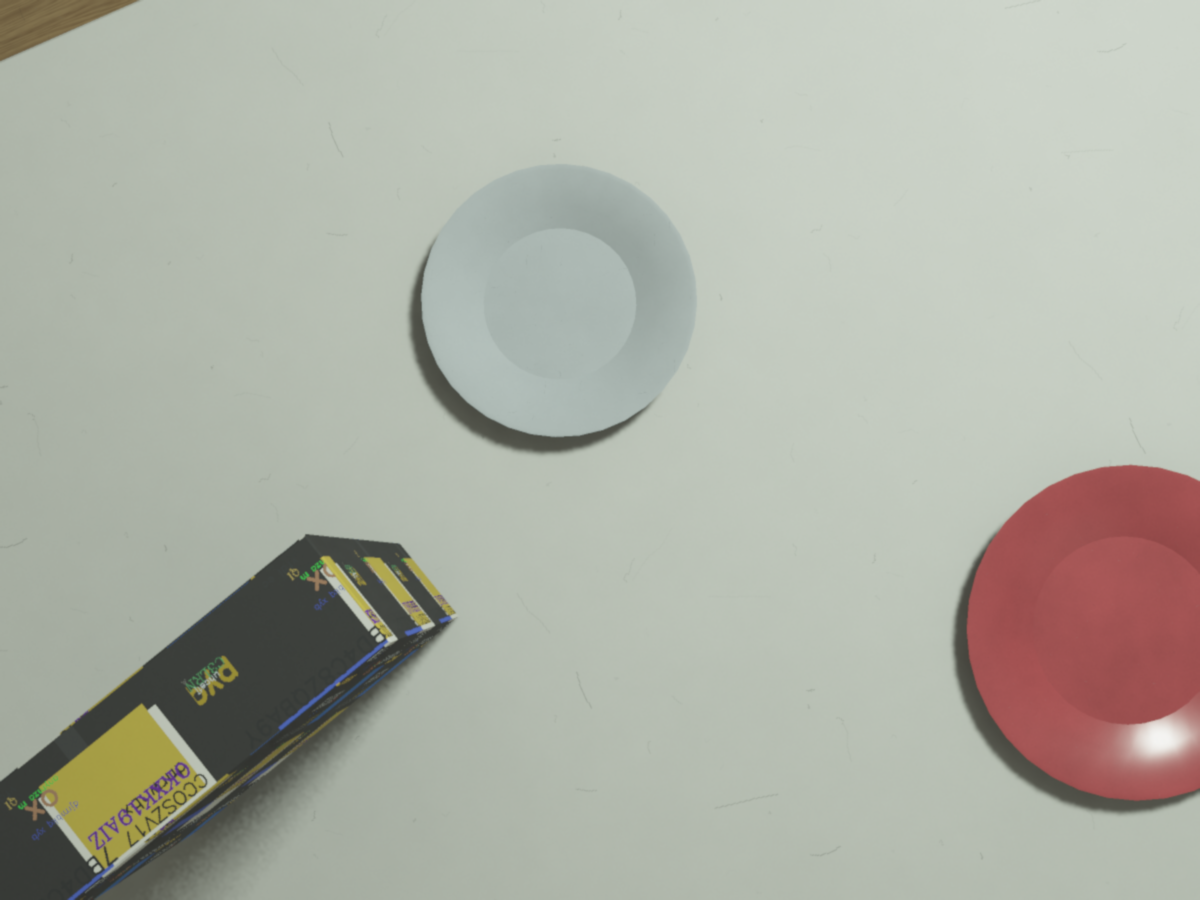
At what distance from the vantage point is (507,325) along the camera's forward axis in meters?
0.896

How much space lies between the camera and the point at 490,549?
891 mm

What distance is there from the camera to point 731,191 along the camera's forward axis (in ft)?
2.975

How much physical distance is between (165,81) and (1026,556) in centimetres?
58.6

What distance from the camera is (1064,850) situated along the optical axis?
87.8 centimetres

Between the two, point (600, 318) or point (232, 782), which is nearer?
point (232, 782)

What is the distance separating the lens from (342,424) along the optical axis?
89.6 cm

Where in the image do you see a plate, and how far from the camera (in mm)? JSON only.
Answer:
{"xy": [559, 300], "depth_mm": 898}

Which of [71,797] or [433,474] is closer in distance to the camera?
[71,797]

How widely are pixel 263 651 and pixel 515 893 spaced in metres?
0.341

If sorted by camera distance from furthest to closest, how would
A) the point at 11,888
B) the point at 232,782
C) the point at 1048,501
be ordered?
the point at 1048,501 → the point at 232,782 → the point at 11,888

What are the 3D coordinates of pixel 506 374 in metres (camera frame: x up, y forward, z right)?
(0.045, 0.890, -0.055)

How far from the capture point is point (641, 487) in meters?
0.893

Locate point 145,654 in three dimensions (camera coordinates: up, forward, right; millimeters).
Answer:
(-120, 886, -267)

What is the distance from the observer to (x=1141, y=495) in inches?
34.68

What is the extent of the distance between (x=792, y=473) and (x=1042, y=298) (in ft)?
0.602

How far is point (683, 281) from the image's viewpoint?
886mm

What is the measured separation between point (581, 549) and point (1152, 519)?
0.335m
